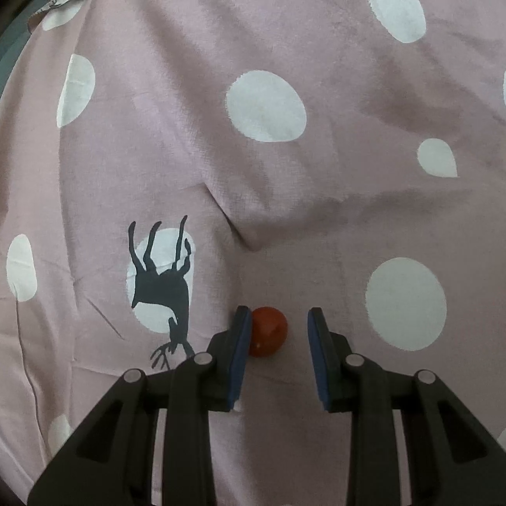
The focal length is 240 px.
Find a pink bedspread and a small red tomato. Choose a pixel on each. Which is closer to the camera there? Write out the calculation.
Pink bedspread: pixel (322, 164), depth ~ 16.4 cm
Small red tomato: pixel (268, 331), depth ~ 12.4 cm
Comparison: 12.4 < 16.4
Closer to the camera: small red tomato
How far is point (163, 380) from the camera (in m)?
0.07
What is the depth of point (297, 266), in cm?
16.3
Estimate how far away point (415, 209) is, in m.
0.17
